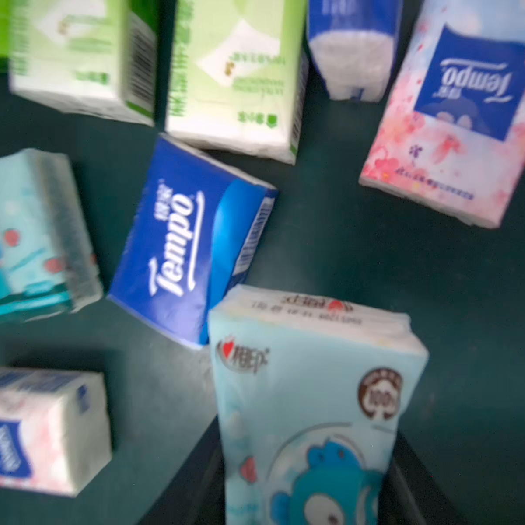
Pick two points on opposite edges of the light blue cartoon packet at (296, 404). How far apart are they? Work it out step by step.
Actual size ≈ 4.3 cm
Endpoints: (216, 404), (409, 404)
Size in pixels = 409 − 216 = 193 px
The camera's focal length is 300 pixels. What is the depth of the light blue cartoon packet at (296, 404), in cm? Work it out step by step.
Distance = focal length × actual size / size in pixels = 300 × 4.3 / 193 = 6.7 cm
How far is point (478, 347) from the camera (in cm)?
14.2
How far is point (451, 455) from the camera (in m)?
0.149
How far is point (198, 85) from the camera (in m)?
0.119
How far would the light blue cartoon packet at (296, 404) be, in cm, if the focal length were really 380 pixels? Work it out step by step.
Distance = focal length × actual size / size in pixels = 380 × 4.3 / 193 = 8.5 cm
